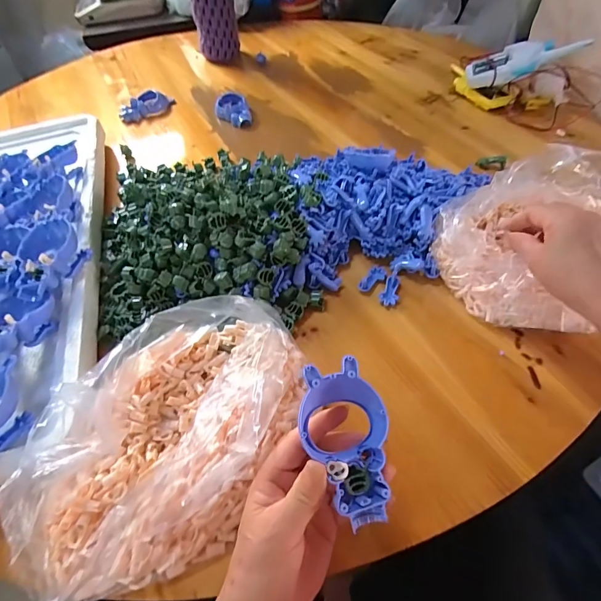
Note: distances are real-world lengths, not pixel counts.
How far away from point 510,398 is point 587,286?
0.11 m

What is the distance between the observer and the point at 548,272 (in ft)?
1.01

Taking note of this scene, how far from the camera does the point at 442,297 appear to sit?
40.5 cm

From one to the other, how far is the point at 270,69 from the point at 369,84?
223mm

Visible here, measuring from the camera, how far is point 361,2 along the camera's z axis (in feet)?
3.89

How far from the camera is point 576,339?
14.38 inches

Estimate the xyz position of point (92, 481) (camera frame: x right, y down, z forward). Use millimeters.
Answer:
(-156, 136, 283)

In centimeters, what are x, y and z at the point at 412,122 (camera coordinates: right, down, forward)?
(18.6, -29.5, 62.7)

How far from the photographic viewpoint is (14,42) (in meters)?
1.35

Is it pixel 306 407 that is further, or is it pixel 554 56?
pixel 554 56

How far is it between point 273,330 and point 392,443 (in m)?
0.14

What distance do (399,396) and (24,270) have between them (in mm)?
388

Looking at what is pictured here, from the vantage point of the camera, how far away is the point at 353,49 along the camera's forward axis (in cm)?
84.0

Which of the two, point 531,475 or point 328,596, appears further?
point 328,596

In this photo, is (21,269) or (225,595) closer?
(225,595)

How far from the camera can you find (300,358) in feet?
1.13

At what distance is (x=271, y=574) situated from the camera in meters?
0.23

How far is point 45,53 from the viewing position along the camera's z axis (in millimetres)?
1517

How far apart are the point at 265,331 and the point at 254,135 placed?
43.3 cm

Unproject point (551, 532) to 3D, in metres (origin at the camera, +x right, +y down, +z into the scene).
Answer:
(0.494, 0.458, 0.744)

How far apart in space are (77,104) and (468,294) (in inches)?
34.54

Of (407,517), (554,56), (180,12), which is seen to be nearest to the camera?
(407,517)

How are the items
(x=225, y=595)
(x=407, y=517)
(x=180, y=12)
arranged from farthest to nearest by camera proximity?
1. (x=180, y=12)
2. (x=407, y=517)
3. (x=225, y=595)
